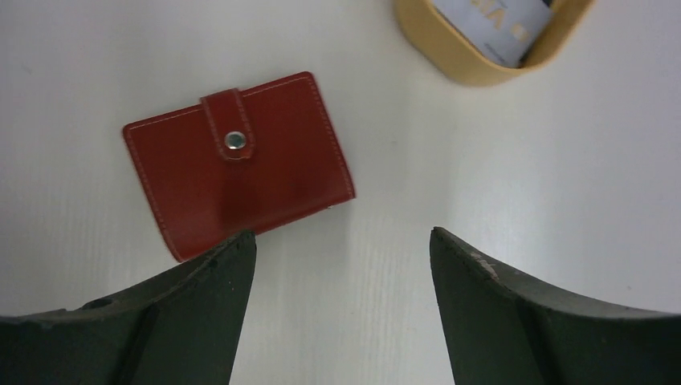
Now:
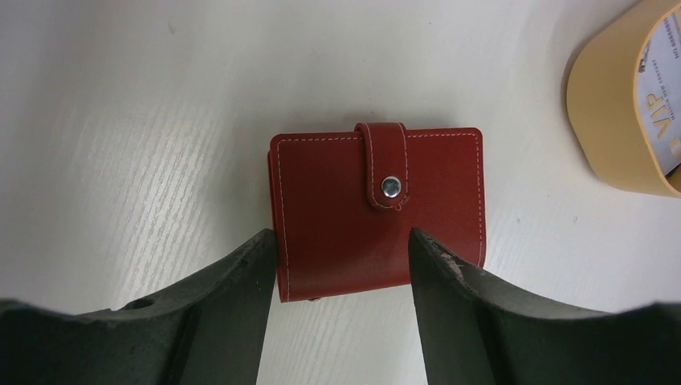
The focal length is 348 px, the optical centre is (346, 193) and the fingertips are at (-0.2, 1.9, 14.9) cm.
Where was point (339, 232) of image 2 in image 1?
[203, 190]
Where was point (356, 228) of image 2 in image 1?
[218, 182]
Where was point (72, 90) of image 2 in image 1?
out of view
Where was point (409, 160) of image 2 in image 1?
[248, 115]
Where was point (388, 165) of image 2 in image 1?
[228, 124]
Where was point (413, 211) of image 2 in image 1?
[265, 156]
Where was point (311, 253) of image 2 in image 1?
[184, 212]
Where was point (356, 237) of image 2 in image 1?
[220, 190]
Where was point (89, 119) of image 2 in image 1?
out of view
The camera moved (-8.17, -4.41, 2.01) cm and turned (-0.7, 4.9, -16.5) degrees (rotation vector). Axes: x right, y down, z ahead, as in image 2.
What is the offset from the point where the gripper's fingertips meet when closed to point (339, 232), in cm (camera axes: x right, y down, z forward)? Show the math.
Same point in image 1: (203, 190)
Lens distortion: small
Corrected for the turn = (203, 190) rotated by (0.7, -4.9, 16.5) degrees = (175, 139)
Parallax in x = 175 - 339 = -164 px
Pixels from centre = 175 - 346 = -171 px
Depth = (focal length × move right - pixels from centre × move ahead) / parallax = (348 × (-8.17) - (-171) × 2.01) / (-164) = (-2843.16 - (-343.71)) / (-164) = -2499.45 / (-164) = 15.2 cm
Right of the camera = (x - centre x) × depth / focal length = (339 - 346) × 15.2 / 348 = -0.3 cm
Down from the camera = (y - centre y) × depth / focal length = (232 - 193) × 15.2 / 348 = 1.7 cm
From the fingertips = (right, down, depth) - fingertips = (-0.3, 1.7, 15.2) - (-0.2, 1.9, 14.9) = (-0.1, -0.2, 0.3) cm
Is that point where the fingertips would close? yes
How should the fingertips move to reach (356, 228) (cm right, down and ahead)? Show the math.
Same point in image 1: (218, 182)
Lens distortion: small
Corrected for the turn = (218, 182) rotated by (0.7, -4.9, 16.5) degrees = (193, 136)
Parallax in x = 193 - 356 = -163 px
Pixels from centre = 193 - 346 = -153 px
Depth = (focal length × move right - pixels from centre × move ahead) / parallax = (348 × (-8.17) - (-153) × 2.01) / (-163) = (-2843.16 - (-307.53)) / (-163) = -2535.63 / (-163) = 15.6 cm
Right of the camera = (x - centre x) × depth / focal length = (356 - 346) × 15.6 / 348 = 0.4 cm
Down from the camera = (y - centre y) × depth / focal length = (228 - 193) × 15.6 / 348 = 1.6 cm
From the fingertips = (right, down, depth) - fingertips = (0.4, 1.6, 15.6) - (-0.2, 1.9, 14.9) = (0.6, -0.3, 0.7) cm
Is that point where the fingertips would close? maybe
